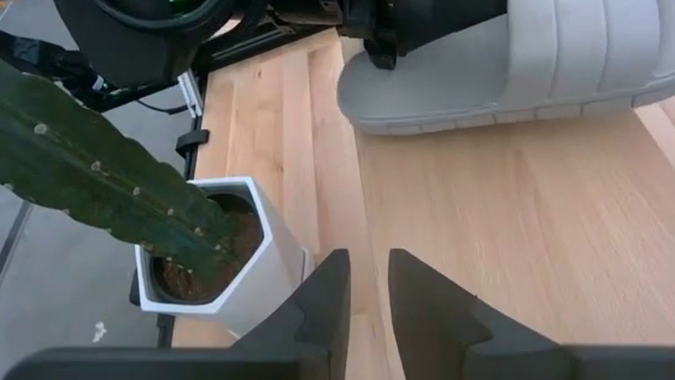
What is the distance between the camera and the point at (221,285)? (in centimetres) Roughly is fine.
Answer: About 33 cm from the camera.
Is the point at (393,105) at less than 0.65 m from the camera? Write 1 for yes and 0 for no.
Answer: 1
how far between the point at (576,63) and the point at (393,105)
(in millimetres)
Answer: It's about 117 mm.
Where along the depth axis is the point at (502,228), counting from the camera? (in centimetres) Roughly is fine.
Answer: The camera is 25 cm from the point at (502,228).
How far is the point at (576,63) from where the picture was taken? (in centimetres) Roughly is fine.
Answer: Somewhere near 22 cm.
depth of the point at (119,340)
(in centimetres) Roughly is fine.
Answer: Depth: 155 cm.
